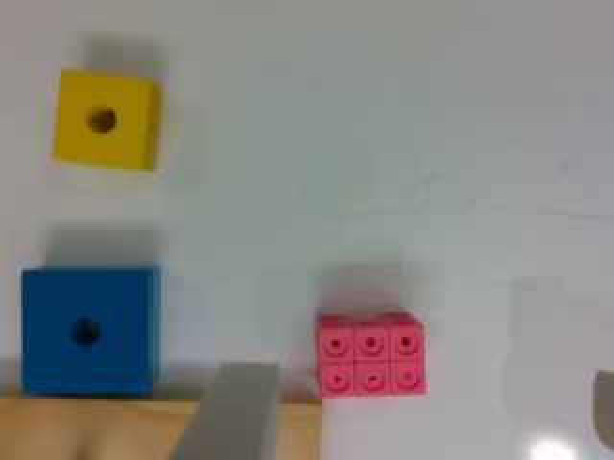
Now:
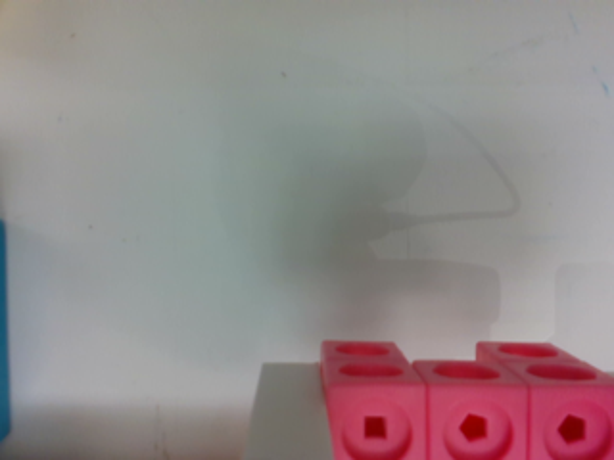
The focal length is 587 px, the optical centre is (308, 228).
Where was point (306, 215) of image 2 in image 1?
[312, 262]
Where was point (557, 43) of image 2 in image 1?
[445, 174]
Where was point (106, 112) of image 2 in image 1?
[211, 209]
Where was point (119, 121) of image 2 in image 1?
[218, 214]
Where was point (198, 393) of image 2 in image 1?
[256, 353]
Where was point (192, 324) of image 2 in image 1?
[253, 318]
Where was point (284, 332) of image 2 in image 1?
[301, 323]
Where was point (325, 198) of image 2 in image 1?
[323, 253]
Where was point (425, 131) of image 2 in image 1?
[375, 219]
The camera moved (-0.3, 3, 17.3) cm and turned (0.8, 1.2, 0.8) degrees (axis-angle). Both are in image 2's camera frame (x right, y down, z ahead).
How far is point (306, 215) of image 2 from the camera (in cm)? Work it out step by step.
In image 1: (312, 262)
Lens distortion: small
Corrected for the turn = (312, 262) rotated by (-0.8, -1.2, -0.8) degrees = (300, 270)
Shift in y = 270 - 215 = 55 px
Pixels from centre = 270 - 228 = 42 px
Depth = (focal length * move down - pixels from centre * move ahead) / shift = (587 * 3 - 42 * 17.3) / 55 = (1761 - 726.6) / 55 = 1034.4 / 55 = 18.8 cm
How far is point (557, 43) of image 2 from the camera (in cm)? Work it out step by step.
In image 1: (445, 174)
Lens distortion: small
Corrected for the turn = (445, 174) rotated by (-0.8, -1.2, -0.8) degrees = (431, 181)
Shift in y = 181 - 43 = 138 px
Pixels from centre = 181 - 228 = -47 px
Depth = (focal length * move down - pixels from centre * move ahead) / shift = (587 * 3 - (-47) * 17.3) / 138 = (1761 - (-813.1)) / 138 = 2574.1 / 138 = 18.7 cm
